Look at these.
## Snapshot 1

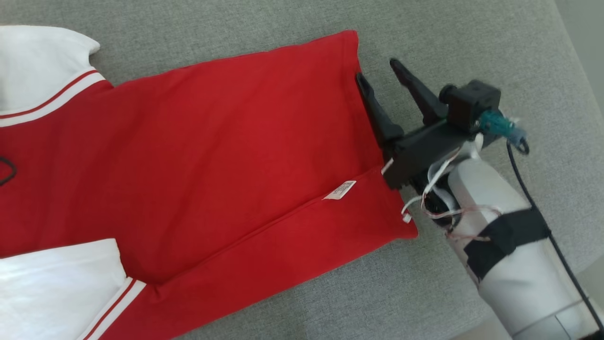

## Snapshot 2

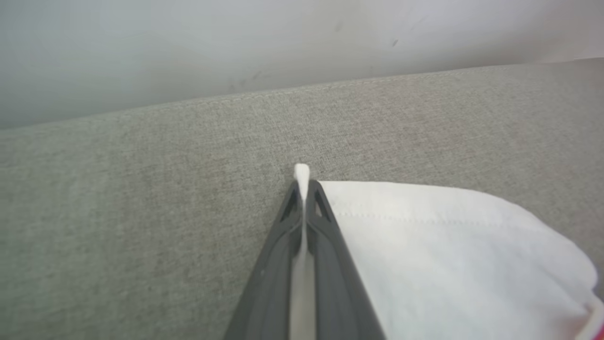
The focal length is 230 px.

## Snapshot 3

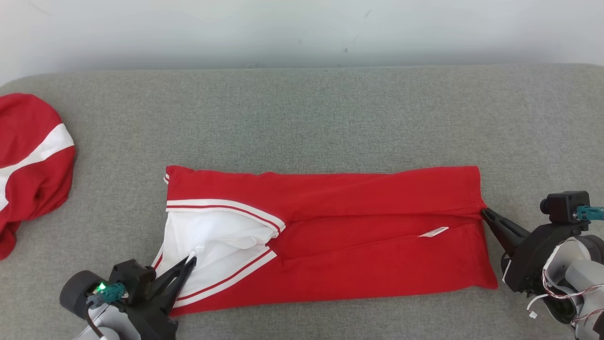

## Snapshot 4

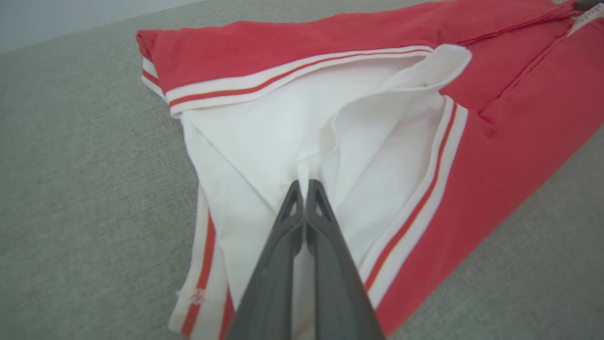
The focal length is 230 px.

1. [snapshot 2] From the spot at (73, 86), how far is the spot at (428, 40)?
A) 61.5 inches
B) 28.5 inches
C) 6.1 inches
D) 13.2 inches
D)
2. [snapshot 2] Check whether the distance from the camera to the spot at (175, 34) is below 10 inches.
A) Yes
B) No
A)
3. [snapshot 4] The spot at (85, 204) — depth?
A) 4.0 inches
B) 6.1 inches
A)
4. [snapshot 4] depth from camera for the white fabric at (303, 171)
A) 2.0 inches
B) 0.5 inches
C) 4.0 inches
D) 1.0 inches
C)
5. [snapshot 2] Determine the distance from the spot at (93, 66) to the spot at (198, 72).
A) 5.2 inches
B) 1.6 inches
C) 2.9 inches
C)
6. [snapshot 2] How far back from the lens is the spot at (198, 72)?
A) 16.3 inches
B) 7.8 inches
B)
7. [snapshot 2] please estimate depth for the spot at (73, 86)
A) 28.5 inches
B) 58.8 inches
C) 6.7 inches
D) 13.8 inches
C)
